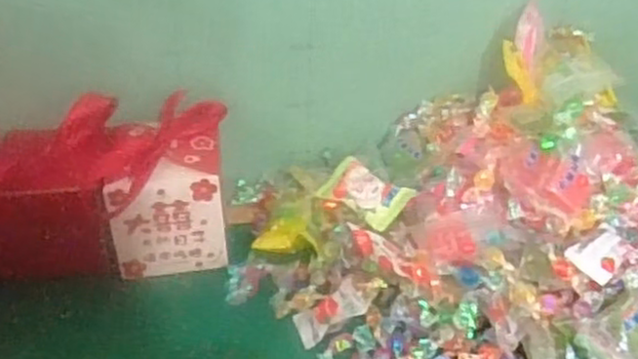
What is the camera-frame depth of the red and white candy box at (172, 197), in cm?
56.1
